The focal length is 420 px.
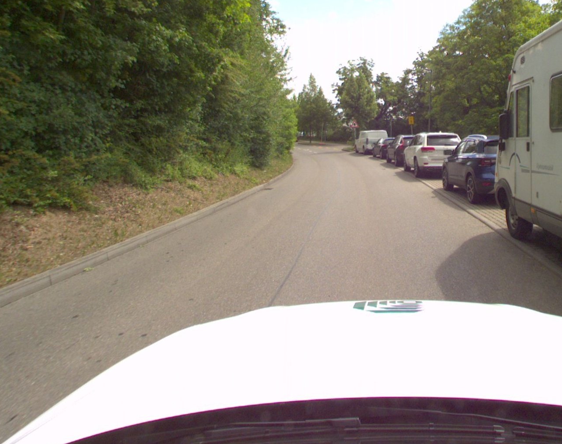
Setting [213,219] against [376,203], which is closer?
[213,219]

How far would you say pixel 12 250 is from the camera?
20.1 feet

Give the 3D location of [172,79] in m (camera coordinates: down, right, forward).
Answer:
(-3.30, -2.43, 10.30)

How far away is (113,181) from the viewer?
9.31m

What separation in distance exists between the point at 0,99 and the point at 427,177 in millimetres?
12515

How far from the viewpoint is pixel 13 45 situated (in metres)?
6.61

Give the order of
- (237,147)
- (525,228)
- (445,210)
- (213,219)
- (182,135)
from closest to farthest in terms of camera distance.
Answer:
(525,228) < (445,210) < (213,219) < (182,135) < (237,147)

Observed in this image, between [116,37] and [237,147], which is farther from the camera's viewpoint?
[237,147]

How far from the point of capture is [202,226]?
29.0ft

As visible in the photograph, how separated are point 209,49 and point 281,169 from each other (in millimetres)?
8381

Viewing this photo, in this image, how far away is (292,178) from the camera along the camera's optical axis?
18.8m

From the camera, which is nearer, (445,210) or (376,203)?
(445,210)

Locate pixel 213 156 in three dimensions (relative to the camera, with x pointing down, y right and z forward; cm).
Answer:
(-217, -204, 1455)

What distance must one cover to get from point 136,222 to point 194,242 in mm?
1211

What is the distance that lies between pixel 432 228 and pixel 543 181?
2875 mm

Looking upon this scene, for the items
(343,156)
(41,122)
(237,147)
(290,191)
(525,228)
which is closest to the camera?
(525,228)

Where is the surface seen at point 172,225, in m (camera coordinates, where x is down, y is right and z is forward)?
(0.00, -1.85, 8.58)

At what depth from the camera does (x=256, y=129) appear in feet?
61.0

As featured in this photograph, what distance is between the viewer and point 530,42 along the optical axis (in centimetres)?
432

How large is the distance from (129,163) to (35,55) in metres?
3.21

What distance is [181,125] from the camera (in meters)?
12.4

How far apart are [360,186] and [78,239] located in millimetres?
9158

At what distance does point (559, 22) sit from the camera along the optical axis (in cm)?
354
